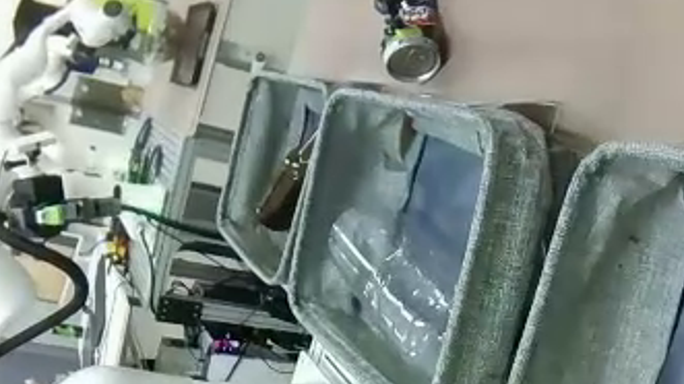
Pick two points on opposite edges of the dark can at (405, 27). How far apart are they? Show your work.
Physical size ~ 5.9 cm
Opposite edges: (384, 31), (442, 22)
Size in pixels = sqrt((442 - 384)**2 + (31 - 22)**2) = 59 px
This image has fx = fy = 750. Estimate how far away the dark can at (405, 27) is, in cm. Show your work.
Depth = focal length * physical size / size in pixels = 750 * 5.9 / 59 = 75.0 cm
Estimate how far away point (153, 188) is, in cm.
239.9
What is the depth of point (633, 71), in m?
0.49
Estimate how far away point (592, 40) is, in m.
0.53
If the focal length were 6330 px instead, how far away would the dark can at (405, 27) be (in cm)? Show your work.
Depth = focal length * physical size / size in pixels = 6330 * 5.9 / 59 = 633.0 cm
